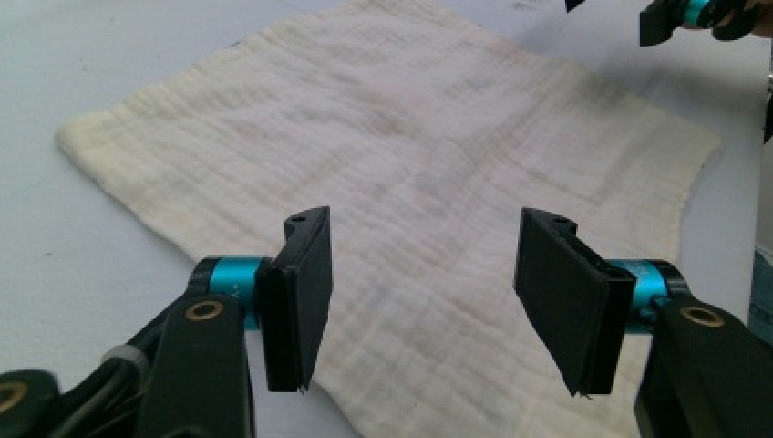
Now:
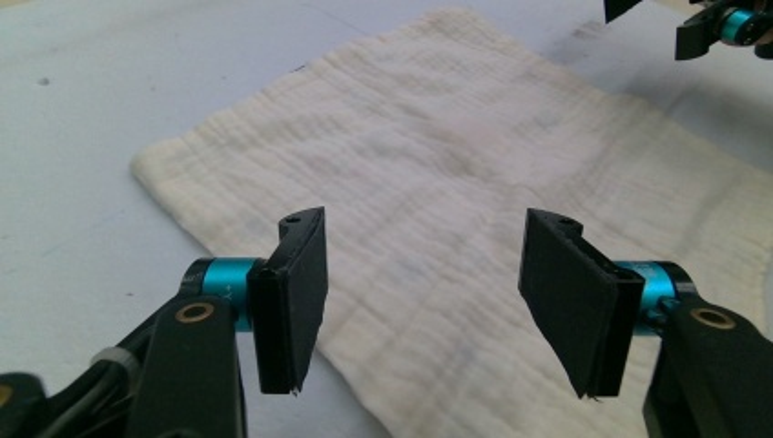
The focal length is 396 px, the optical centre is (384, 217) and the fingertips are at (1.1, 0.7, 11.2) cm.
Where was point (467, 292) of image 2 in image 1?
[385, 235]
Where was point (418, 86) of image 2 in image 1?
[352, 56]
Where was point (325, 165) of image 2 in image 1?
[253, 130]
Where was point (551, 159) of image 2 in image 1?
[479, 115]
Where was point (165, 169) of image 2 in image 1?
[91, 138]
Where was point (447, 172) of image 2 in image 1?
[376, 132]
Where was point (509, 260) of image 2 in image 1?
[429, 205]
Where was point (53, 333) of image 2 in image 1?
out of view
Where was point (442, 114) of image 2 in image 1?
[373, 79]
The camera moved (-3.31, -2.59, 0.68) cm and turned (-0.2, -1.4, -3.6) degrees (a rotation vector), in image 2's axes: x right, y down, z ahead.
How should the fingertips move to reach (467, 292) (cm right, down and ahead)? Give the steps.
In image 1: (385, 235)
Lens distortion: small
With the camera's turn undone = (385, 235) rotated by (0.2, 1.4, 3.6) degrees = (394, 234)
Disparity in x = 394 - 467 = -73 px
Pixels from centre = 394 - 384 = 10 px
Depth = (focal length · move right - pixels from centre · move ahead) / disparity = (396 · (-3.31) - 10 · 0.68) / (-73) = (-1310.76 - 6.8) / (-73) = -1317.56 / (-73) = 18.0 cm
Right of the camera = (x - centre x) · depth / focal length = (467 - 384) · 18.0 / 396 = 3.8 cm
Down from the camera = (y - centre y) · depth / focal length = (292 - 217) · 18.0 / 396 = 3.4 cm
Offset = (right, down, depth) - fingertips = (3.8, 3.4, 18.0) - (1.1, 0.7, 11.2) = (2.7, 2.7, 6.8) cm
Between the fingers? no
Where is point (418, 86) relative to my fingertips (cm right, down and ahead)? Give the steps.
In image 1: (352, 56)
Lens distortion: small
With the camera's turn undone = (352, 56) rotated by (0.2, 1.4, 3.6) degrees = (372, 53)
Disparity in x = 372 - 418 = -46 px
Pixels from centre = 372 - 384 = -12 px
Depth = (focal length · move right - pixels from centre · move ahead) / disparity = (396 · (-3.31) - (-12) · 0.68) / (-46) = (-1310.76 - (-8.16)) / (-46) = -1302.6 / (-46) = 28.3 cm
Right of the camera = (x - centre x) · depth / focal length = (418 - 384) · 28.3 / 396 = 2.4 cm
Down from the camera = (y - centre y) · depth / focal length = (86 - 217) · 28.3 / 396 = -9.4 cm
Offset = (right, down, depth) - fingertips = (2.4, -9.4, 28.3) - (1.1, 0.7, 11.2) = (1.3, -10.1, 17.1) cm
Between the fingers? no
